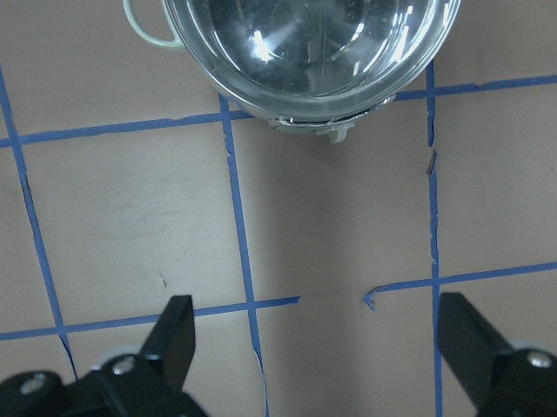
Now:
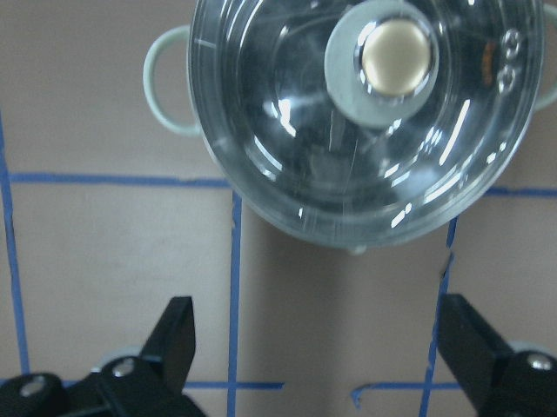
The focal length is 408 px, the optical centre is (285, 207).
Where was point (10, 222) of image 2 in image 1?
[26, 181]
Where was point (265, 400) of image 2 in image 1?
[284, 318]
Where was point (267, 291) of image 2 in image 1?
[269, 211]
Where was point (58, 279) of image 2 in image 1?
[77, 228]
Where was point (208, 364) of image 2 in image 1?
[226, 290]
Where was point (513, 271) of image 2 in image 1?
[495, 157]
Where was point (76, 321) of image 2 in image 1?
[99, 267]
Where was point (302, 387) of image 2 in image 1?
[317, 301]
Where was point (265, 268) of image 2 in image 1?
[264, 190]
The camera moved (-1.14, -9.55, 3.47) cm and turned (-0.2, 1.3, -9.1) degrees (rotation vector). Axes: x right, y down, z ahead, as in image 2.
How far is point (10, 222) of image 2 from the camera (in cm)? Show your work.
Same point in image 1: (26, 181)
Lens distortion: small
With the camera's turn undone = (26, 181) rotated by (0.2, -1.3, 9.1) degrees = (20, 137)
Parallax in y = 137 - 222 = -85 px
Pixels from centre = 137 - 207 = -70 px
Depth = (focal length * move down - pixels from centre * move ahead) / parallax = (408 * (-9.55) - (-70) * 3.47) / (-85) = (-3896.4 - (-242.9)) / (-85) = -3653.5 / (-85) = 43.0 cm
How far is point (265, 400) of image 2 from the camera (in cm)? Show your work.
Same point in image 1: (284, 318)
Lens distortion: small
With the camera's turn undone = (284, 318) rotated by (0.2, -1.3, 9.1) degrees = (257, 314)
Parallax in y = 314 - 400 = -86 px
Pixels from centre = 314 - 207 = 107 px
Depth = (focal length * move down - pixels from centre * move ahead) / parallax = (408 * (-9.55) - 107 * 3.47) / (-86) = (-3896.4 - 371.29) / (-86) = -4267.69 / (-86) = 49.6 cm
